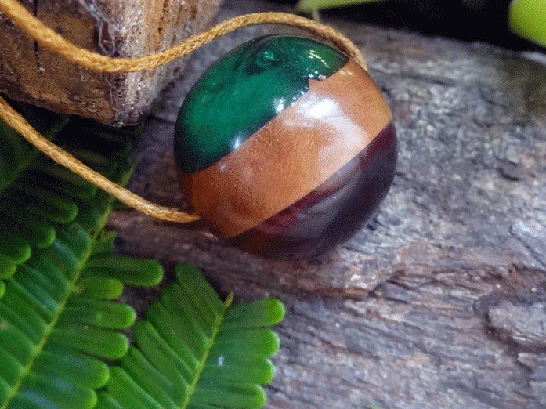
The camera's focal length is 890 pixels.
I'm checking: the green resin top of pendant at pixel (247, 95) further than 3.7 cm from the camera?
a: Yes b: No
a
How far does the round wooden pendant at pixel (284, 146) lie from the point of view of this shot?
a: 14.1 cm b: 7.7 cm
b
What is the Euclidean distance between the dark red resin bottom of pendant at pixel (329, 207) and the fern stem at pixel (189, 392)?
a: 5.1 cm b: 10.3 cm c: 2.5 cm
c
What's the distance between the green resin top of pendant at pixel (247, 95) and the round wooden pendant at pixel (284, 146)? Measure in centimetres.
0.6 cm
Tell me the distance between the camera and pixel (28, 60).
a: 17.6 cm b: 8.0 cm c: 11.8 cm d: 5.4 cm
b
How far is the brown wood band on pendant at pixel (301, 164) from where the picture was taken?
a: 16.9 cm b: 7.7 cm c: 36.9 cm
b
Compute the depth of the dark red resin bottom of pendant at pixel (329, 207) in camera coordinates.
a: 7.9 cm b: 15.2 cm c: 4.1 cm
a
